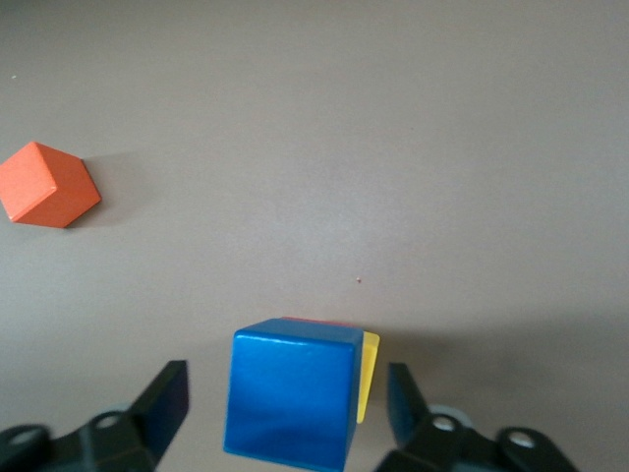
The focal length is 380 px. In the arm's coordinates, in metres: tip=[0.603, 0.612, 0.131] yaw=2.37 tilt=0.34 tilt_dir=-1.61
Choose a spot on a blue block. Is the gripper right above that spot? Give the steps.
Blue block: pixel (292, 398)
Spot straight below the gripper: (291, 376)
Offset right in the image ≈ 0.003 m
Offset up in the image ≈ -0.007 m
Image right, in the arm's axes = (cos(yaw), sin(yaw)) = (cos(2.37), sin(2.37)) = (-0.717, 0.697)
Image up, in the arm's axes = (-sin(yaw), cos(yaw)) = (-0.697, -0.717)
Move = offset right × image right + offset up × image up = 0.003 × (-0.717, 0.697) + (-0.007) × (-0.697, -0.717) = (0.003, 0.007) m
Goal = tip + move = (0.603, 0.612) + (0.003, 0.007) = (0.606, 0.619) m
Distance to move = √(0.003² + 0.007²) = 0.008 m
Lined up (within 0.02 m)? 0.008 < 0.02, so yes
